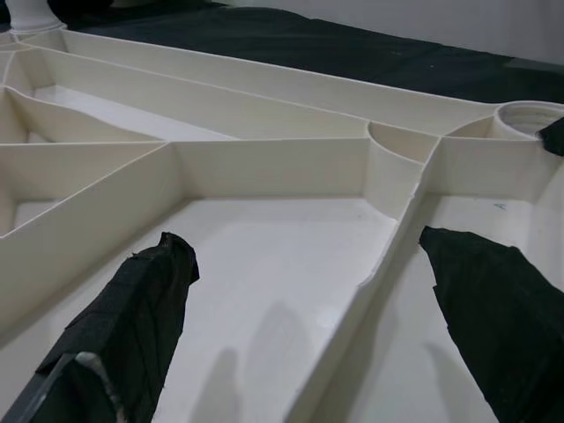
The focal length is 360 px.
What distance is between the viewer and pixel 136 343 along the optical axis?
0.221 ft

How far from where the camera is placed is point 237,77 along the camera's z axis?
309 millimetres

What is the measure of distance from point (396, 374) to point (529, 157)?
147mm

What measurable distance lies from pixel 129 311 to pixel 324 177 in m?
0.166

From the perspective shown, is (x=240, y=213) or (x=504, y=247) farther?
(x=240, y=213)

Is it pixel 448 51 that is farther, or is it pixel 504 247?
pixel 448 51

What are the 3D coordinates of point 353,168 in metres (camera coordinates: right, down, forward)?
(0.041, -0.025, 0.212)

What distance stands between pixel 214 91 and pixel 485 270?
0.829 feet

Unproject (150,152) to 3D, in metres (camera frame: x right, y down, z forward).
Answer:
(-0.075, -0.033, 0.200)

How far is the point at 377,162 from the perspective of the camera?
20.5 centimetres

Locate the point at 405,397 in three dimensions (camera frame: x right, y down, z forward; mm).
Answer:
(42, 64, 122)

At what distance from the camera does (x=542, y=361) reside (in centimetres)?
6.1

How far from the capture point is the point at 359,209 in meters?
0.216

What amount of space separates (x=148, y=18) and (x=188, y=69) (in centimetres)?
62.8

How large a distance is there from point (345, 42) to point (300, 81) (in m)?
0.329

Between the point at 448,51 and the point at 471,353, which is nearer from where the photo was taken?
the point at 471,353

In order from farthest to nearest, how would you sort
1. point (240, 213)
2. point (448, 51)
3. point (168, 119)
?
1. point (448, 51)
2. point (168, 119)
3. point (240, 213)

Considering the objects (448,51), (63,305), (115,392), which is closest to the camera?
(115,392)

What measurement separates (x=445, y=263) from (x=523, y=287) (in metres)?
0.026

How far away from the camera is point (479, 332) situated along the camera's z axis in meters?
0.078

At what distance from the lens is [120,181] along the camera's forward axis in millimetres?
184

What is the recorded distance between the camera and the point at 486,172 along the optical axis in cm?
20.5

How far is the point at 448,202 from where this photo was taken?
0.210 m
